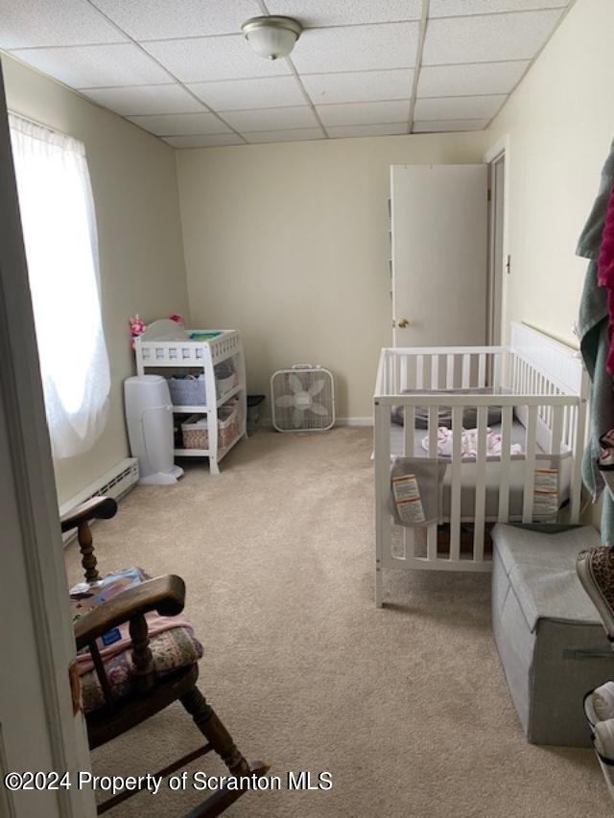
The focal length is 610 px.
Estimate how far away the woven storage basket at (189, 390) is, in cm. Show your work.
Edge pixels: (169, 388), (205, 388)
Actual size ≈ 23.8 cm
Apparent size = 205 − 169 = 36 px
Depth = focal length × actual size ÷ apparent size = 610 × 23.8 ÷ 36 = 403.3 cm
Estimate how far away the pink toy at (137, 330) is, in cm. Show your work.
Edge pixels: (131, 317), (133, 349)
Actual size ≈ 20.8 cm
Apparent size = √((133 − 131)² + (349 − 317)²) = 32 px
Depth = focal length × actual size ÷ apparent size = 610 × 20.8 ÷ 32 = 396.5 cm
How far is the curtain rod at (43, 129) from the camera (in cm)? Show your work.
Edge pixels: (8, 115), (72, 142)
Actual size ≈ 33.3 cm
Apparent size = √((72 − 8)² + (142 − 115)²) = 69 px
Depth = focal length × actual size ÷ apparent size = 610 × 33.3 ÷ 69 = 294.4 cm
